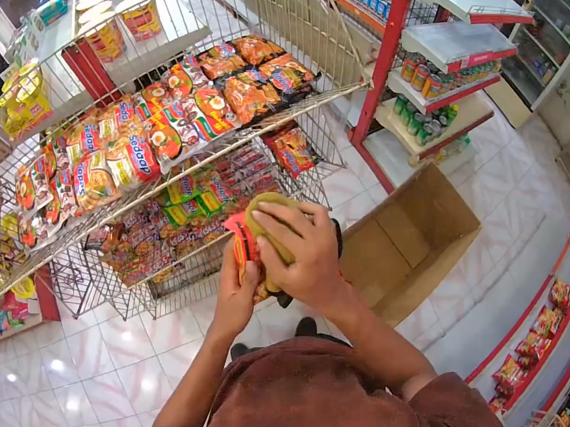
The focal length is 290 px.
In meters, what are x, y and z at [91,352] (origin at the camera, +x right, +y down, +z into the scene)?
(-1.096, 0.835, 1.236)

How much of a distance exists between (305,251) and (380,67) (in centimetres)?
111.8

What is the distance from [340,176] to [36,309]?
6.462ft

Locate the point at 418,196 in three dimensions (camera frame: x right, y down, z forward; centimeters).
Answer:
(47.9, -6.1, 93.8)

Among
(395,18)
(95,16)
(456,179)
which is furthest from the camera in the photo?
(456,179)

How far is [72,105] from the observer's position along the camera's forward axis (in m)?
0.537

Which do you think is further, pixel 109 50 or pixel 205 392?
pixel 109 50

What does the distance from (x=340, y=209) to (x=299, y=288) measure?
135.5cm

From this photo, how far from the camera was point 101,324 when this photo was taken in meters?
1.306

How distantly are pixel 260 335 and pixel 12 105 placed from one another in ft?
4.568

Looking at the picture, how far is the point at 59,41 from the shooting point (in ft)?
2.074

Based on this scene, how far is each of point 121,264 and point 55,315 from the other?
3.059 ft

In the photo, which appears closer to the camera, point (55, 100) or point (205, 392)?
point (205, 392)

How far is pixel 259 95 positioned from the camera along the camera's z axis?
1.830ft

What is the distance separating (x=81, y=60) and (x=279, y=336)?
1315mm

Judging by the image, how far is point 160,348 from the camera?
1.286m

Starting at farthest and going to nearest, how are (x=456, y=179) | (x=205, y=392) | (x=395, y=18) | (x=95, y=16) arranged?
(x=456, y=179), (x=395, y=18), (x=95, y=16), (x=205, y=392)

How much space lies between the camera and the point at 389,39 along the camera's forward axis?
3.159 ft

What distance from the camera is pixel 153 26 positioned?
54.9 cm

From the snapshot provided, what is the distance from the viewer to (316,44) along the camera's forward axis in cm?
52.6

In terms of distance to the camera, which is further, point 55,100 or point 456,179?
point 456,179

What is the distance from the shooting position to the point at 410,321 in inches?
60.32

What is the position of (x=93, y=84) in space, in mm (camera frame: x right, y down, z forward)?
(-447, -319, 523)
